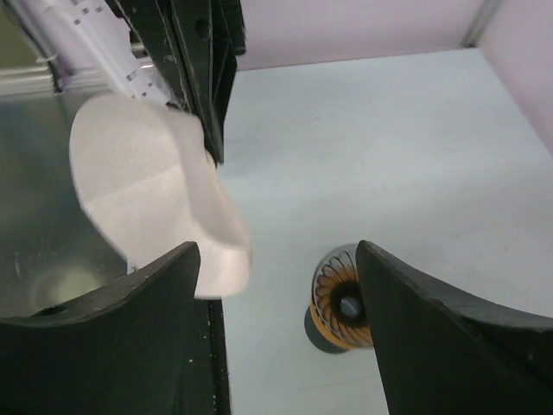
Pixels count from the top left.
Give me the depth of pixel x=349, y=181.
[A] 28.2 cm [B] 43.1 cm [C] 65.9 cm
C
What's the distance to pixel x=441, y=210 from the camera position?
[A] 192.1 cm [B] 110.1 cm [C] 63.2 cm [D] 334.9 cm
C
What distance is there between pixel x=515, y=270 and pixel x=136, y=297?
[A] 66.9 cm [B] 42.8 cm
A
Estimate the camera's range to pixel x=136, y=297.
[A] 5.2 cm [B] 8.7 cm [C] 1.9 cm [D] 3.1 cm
B
